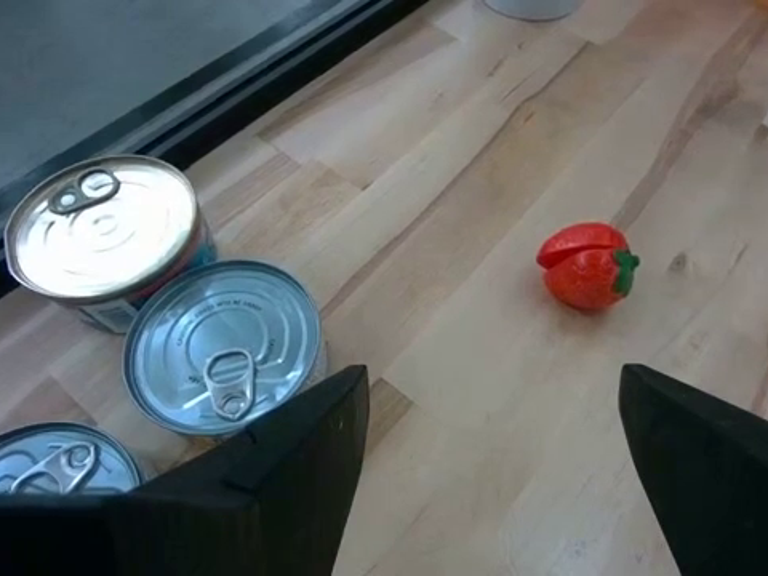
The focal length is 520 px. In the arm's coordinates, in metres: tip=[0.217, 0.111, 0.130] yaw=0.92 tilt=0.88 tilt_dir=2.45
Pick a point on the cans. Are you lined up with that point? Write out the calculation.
Cans: pixel (223, 346)
Where the gripper would land if lowered vertically: (459, 498)
Offset right in the picture ≈ -0.108 m
Offset up in the picture ≈ 0.057 m
Picture right, in the arm's axes = (cos(yaw), sin(yaw)) = (cos(0.92), sin(0.92)) = (0.606, 0.796)
Picture up, in the arm's axes = (-sin(yaw), cos(yaw)) = (-0.796, 0.606)
Move = offset right * picture right + offset up * picture up = -0.108 * (0.606, 0.796) + 0.057 * (-0.796, 0.606) = (-0.111, -0.051) m
Goal = tip + move = (0.217, 0.111) + (-0.111, -0.051) = (0.106, 0.060) m
Length of the move = sqrt((-0.111)^2 + (-0.051)^2) = 0.122 m
Lined up (within 0.02 m)? 0.122 >= 0.02, so no
